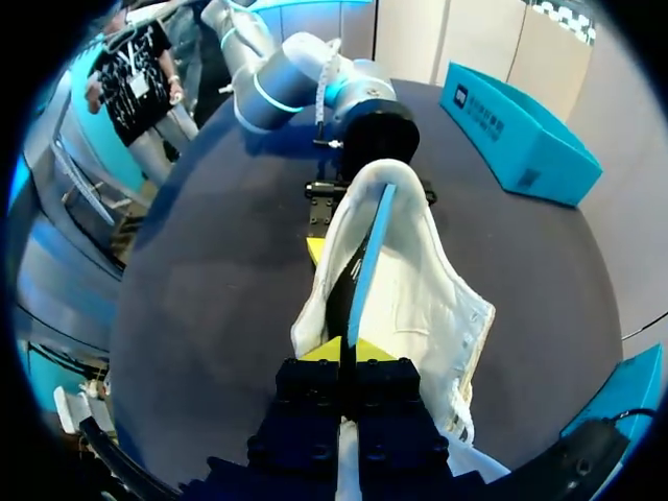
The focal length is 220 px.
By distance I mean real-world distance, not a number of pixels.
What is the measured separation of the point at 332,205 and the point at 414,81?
73.2cm

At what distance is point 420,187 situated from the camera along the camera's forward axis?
0.449 ft

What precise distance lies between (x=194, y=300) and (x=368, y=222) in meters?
0.208

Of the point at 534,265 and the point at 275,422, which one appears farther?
the point at 534,265

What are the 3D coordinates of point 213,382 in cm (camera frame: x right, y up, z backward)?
(-13.5, -12.5, -16.1)

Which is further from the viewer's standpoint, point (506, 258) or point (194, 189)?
point (194, 189)

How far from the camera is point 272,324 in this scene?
0.645 feet

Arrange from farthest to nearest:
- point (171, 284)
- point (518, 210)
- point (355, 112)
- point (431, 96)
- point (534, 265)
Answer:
point (431, 96)
point (518, 210)
point (534, 265)
point (171, 284)
point (355, 112)

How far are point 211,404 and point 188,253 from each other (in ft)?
0.610

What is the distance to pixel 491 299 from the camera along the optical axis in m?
0.212

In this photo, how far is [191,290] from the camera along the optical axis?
0.678 feet

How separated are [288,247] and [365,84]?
0.240m

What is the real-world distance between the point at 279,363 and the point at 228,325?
0.067 meters

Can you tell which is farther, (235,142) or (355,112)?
(235,142)

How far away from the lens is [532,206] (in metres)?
0.293

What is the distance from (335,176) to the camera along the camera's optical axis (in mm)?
295

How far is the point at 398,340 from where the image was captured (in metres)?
0.167

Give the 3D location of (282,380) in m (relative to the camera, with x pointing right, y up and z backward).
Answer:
(-0.027, -0.049, -0.075)

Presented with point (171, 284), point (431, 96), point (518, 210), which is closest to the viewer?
point (171, 284)

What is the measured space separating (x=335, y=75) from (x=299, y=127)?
168 mm

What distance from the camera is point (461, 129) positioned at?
399mm

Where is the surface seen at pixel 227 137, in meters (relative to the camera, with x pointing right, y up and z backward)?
(-0.259, 0.254, -0.365)

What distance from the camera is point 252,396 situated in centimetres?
16.0
